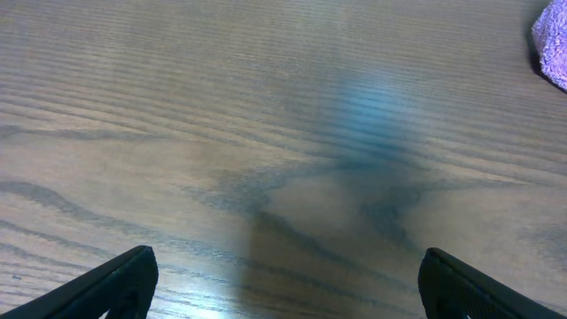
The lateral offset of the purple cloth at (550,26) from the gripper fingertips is 22.0 cm right.
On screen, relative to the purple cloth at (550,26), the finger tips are lower.
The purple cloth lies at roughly 23.7 cm from the camera.
